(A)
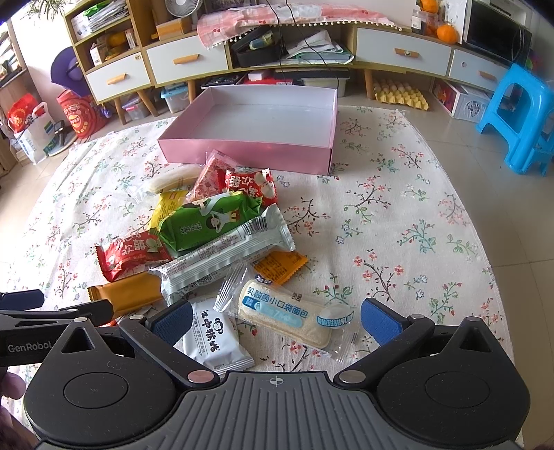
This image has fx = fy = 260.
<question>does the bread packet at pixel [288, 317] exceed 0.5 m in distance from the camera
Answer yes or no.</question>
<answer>no</answer>
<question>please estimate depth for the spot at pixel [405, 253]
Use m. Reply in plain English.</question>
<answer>The spot at pixel [405, 253] lies at roughly 0.256 m from the camera.</answer>
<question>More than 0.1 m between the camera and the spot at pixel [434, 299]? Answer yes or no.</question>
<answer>yes</answer>
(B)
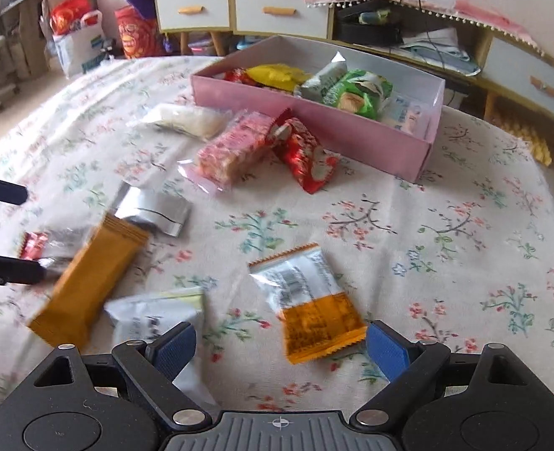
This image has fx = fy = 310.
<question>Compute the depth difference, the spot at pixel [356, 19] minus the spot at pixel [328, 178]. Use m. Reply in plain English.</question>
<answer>The range offset of the spot at pixel [356, 19] beyond the spot at pixel [328, 178] is 0.611 m.</answer>
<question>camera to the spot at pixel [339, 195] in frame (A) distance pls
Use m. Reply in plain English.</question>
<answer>The distance from the camera to the spot at pixel [339, 195] in frame (A) is 0.309 m.</answer>
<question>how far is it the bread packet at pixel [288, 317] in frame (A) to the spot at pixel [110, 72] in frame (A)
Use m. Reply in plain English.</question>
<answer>From the bread packet at pixel [288, 317] in frame (A) to the spot at pixel [110, 72] in frame (A) it is 1.373 m.</answer>
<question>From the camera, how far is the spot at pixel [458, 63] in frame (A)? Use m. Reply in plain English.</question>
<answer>The spot at pixel [458, 63] in frame (A) is at a depth of 0.772 m.</answer>
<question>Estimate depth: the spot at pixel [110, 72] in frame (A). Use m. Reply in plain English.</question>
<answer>Measured from the camera, the spot at pixel [110, 72] in frame (A) is 0.862 m away.</answer>
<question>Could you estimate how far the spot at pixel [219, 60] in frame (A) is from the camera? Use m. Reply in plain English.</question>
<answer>Measured from the camera, the spot at pixel [219, 60] in frame (A) is 0.905 m away.</answer>
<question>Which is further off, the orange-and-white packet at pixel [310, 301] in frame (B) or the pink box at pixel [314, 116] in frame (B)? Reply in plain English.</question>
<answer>Between the orange-and-white packet at pixel [310, 301] in frame (B) and the pink box at pixel [314, 116] in frame (B), the greater distance from the camera belongs to the pink box.</answer>
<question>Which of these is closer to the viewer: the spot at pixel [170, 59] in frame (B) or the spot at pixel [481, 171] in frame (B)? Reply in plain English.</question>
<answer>Of the spot at pixel [170, 59] in frame (B) and the spot at pixel [481, 171] in frame (B), nearest the camera position is the spot at pixel [481, 171] in frame (B).</answer>
